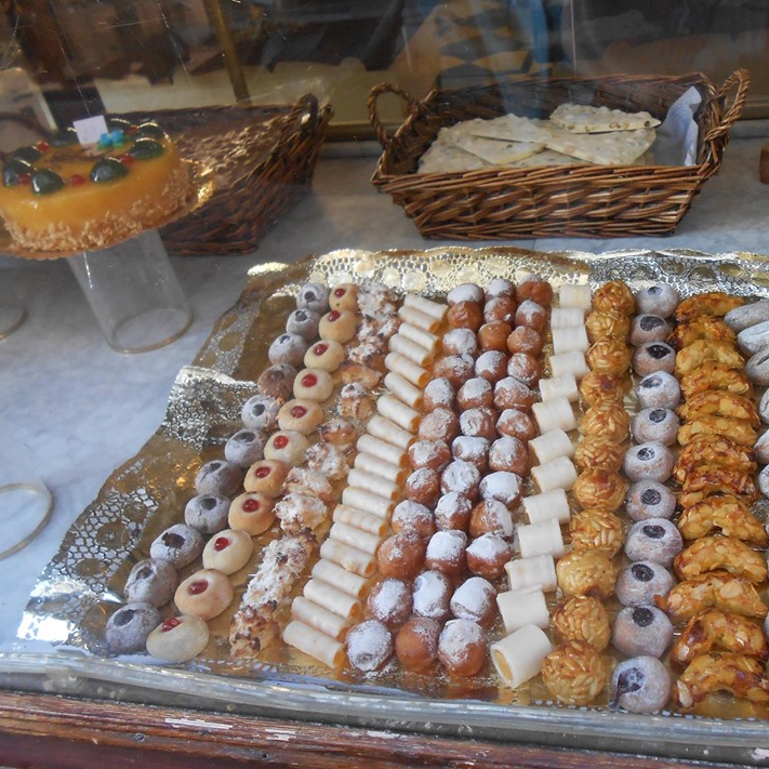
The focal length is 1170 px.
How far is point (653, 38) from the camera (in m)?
1.324
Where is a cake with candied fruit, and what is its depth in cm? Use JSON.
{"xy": [91, 187], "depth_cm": 110.1}
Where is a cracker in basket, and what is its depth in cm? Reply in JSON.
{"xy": [604, 145], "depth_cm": 128.6}
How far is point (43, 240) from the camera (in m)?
1.107
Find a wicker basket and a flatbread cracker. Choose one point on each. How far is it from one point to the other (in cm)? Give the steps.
Wicker basket: pixel (553, 184), depth: about 122.6 cm
Flatbread cracker: pixel (599, 119), depth: about 132.0 cm
Offset in the image plane: about 10.6 cm
Depth offset = 132.0 - 122.6 = 9.4 cm
Total distance = sqrt(offset in the image plane^2 + depth offset^2) = sqrt(10.6^2 + 9.4^2) = 14.2 cm
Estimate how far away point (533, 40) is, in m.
1.326
